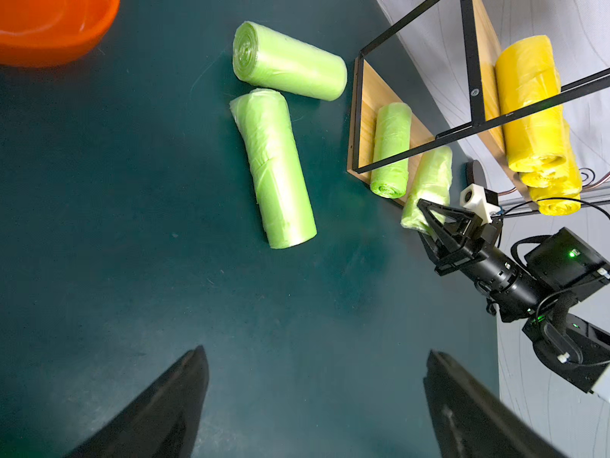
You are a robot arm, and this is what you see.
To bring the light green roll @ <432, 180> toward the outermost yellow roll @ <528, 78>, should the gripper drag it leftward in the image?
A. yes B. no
B. no
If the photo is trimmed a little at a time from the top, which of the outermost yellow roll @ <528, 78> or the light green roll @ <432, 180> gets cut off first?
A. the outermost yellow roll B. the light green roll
A. the outermost yellow roll
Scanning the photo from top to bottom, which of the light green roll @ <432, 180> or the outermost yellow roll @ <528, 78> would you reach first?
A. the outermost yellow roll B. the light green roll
A. the outermost yellow roll
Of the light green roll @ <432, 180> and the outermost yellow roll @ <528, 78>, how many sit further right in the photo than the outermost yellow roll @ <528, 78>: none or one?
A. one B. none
B. none
